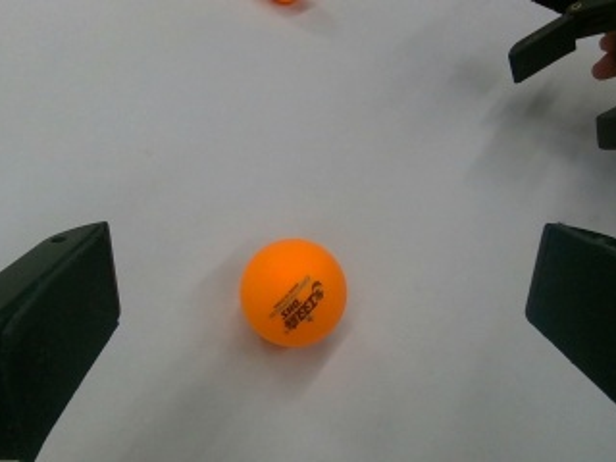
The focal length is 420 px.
Please work out how wide the small orange ping-pong ball @ 293,282 is. Answer in mm.
The small orange ping-pong ball @ 293,282: about 37 millimetres.

Camera distance of the small orange ping-pong ball @ 293,282, in mm?
Roughly 141 millimetres from the viewpoint.

